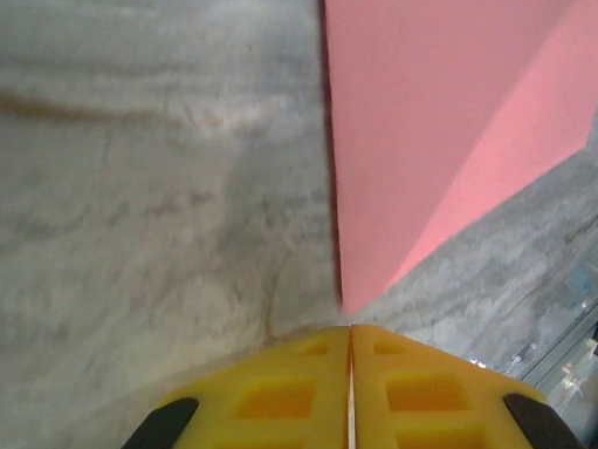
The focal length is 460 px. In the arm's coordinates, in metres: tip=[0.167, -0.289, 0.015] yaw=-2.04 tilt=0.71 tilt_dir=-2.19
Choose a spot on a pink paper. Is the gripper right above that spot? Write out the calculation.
Pink paper: pixel (478, 11)
Spot straight below the gripper: (331, 333)
Offset right in the picture ~ 0.033 m
Offset up in the picture ~ 0.061 m
Picture right, in the arm's axes = (cos(yaw), sin(yaw)) = (cos(-2.04), sin(-2.04)) = (-0.452, -0.892)
Picture up, in the arm's axes = (-sin(yaw), cos(yaw)) = (0.892, -0.452)
Move = offset right * picture right + offset up * picture up = 0.033 * (-0.452, -0.892) + 0.061 * (0.892, -0.452) = (0.039, -0.057) m
Goal = tip + move = (0.167, -0.289) + (0.039, -0.057) = (0.206, -0.346) m
Length of the move = sqrt(0.039**2 + (-0.057)**2) = 0.069 m
Lined up (within 0.02 m)? 0.069 >= 0.02, so no
